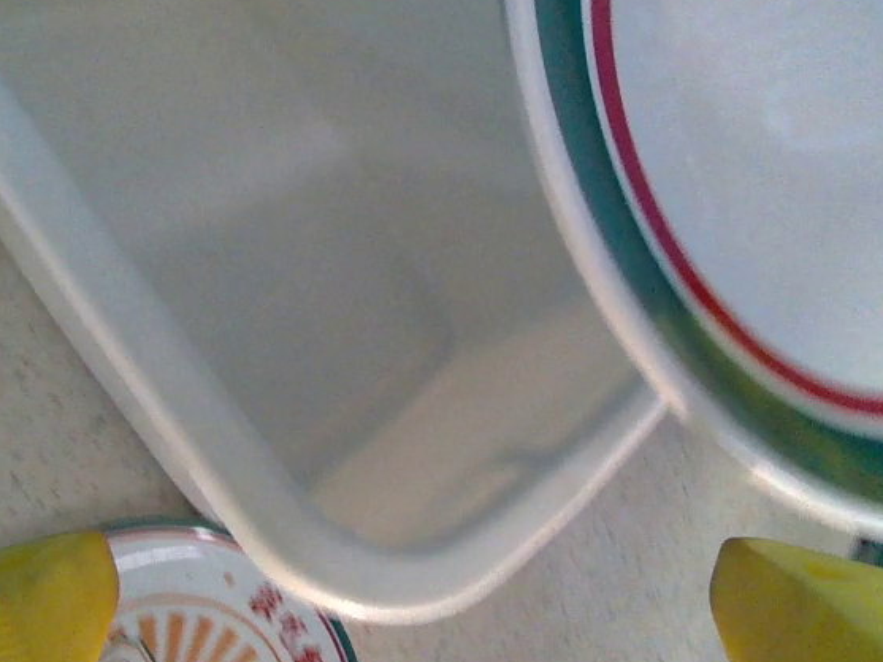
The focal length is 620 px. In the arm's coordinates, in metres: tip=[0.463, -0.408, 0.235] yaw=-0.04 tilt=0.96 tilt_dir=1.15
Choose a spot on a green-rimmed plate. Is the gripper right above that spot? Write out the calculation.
Green-rimmed plate: pixel (844, 477)
Where the gripper would land: (335, 575)
Gap right in the picture ≈ 0.066 m
Gap up in the picture ≈ 0.015 m
Picture right, in the arm's axes = (cos(yaw), sin(yaw)) = (cos(-0.04), sin(-0.04)) = (0.999, -0.040)
Picture up, in the arm's axes = (-sin(yaw), cos(yaw)) = (0.040, 0.999)
Move = gap right × picture right + gap up × picture up = 0.066 × (0.999, -0.040) + 0.015 × (0.040, 0.999) = (0.067, 0.012) m
Goal = tip + move = (0.463, -0.408) + (0.067, 0.012) = (0.530, -0.396) m
Distance to move = √(0.067² + 0.012²) = 0.068 m
Lined up (within 0.02 m)? 0.068 ≥ 0.02, so no
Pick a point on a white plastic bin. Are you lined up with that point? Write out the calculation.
White plastic bin: pixel (252, 173)
Where the gripper would land: (335, 575)
Gap right in the picture ≈ 0.004 m
Gap up in the picture ≈ 0.208 m
Picture right, in the arm's axes = (cos(yaw), sin(yaw)) = (cos(-0.04), sin(-0.04)) = (0.999, -0.040)
Picture up, in the arm's axes = (-sin(yaw), cos(yaw)) = (0.040, 0.999)
Move = gap right × picture right + gap up × picture up = 0.004 × (0.999, -0.040) + 0.208 × (0.040, 0.999) = (0.012, 0.208) m
Goal = tip + move = (0.463, -0.408) + (0.012, 0.208) = (0.475, -0.200) m
Distance to move = √(0.012² + 0.208²) = 0.208 m
Lined up (within 0.02 m)? 0.208 ≥ 0.02, so no
